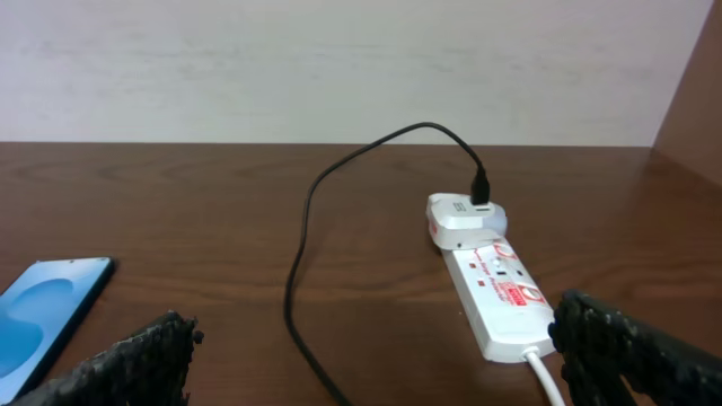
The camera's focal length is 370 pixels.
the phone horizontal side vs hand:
Left
